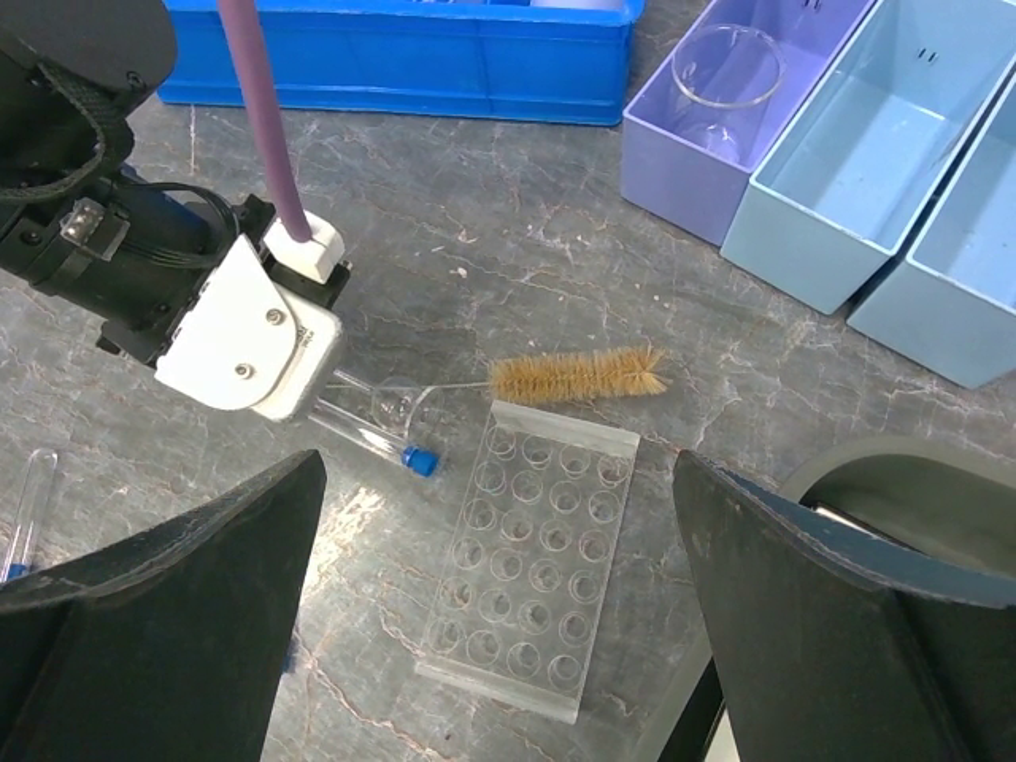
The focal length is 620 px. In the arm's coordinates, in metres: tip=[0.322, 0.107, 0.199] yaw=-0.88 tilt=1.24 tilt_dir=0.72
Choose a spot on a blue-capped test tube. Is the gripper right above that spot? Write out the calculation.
Blue-capped test tube: at (40, 475)
Where the gripper would land: (530, 553)
Offset right in the image ≈ -0.288 m
Offset up in the image ≈ 0.049 m
Image right, in the arm's axes = (cos(yaw), sin(yaw)) = (cos(-0.88), sin(-0.88)) = (0.637, -0.771)
Image up, in the arm's axes = (-sin(yaw), cos(yaw)) = (0.771, 0.637)
Move = offset right · image right + offset up · image up = -0.288 · (0.637, -0.771) + 0.049 · (0.771, 0.637) = (-0.146, 0.253) m
New position = tip + move = (0.322, 0.107) + (-0.146, 0.253) = (0.176, 0.360) m
Length of the move = √((-0.146)² + 0.253²) = 0.292 m
Lined up (within 0.02 m)? 0.292 ≥ 0.02, so no
